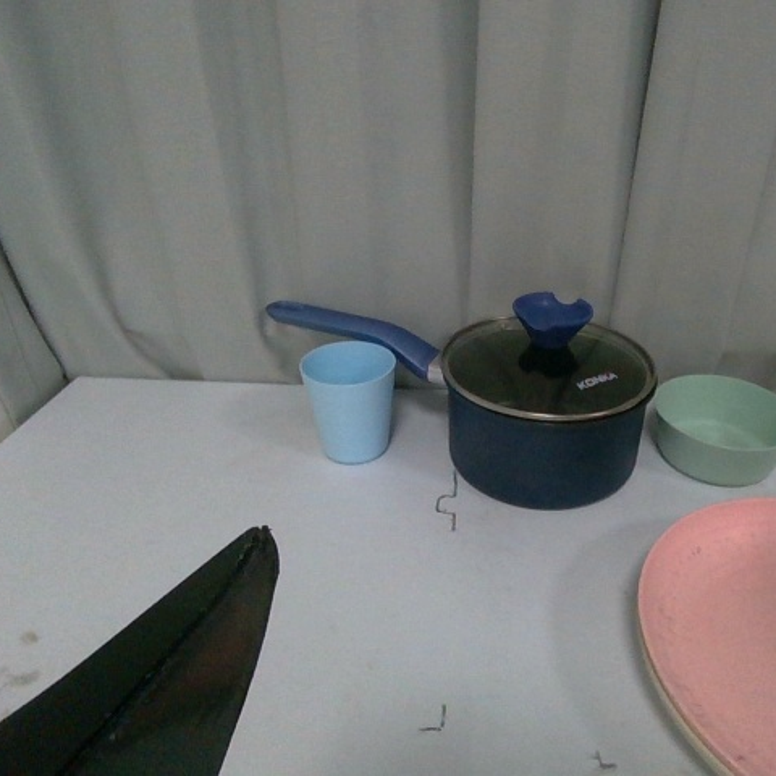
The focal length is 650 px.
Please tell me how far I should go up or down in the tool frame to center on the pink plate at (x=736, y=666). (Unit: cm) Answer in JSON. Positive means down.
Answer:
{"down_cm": 25.2}
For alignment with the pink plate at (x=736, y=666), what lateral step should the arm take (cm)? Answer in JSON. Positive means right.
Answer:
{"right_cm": 14.7}
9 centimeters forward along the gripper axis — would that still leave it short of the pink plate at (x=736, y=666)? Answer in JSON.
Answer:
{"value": true}
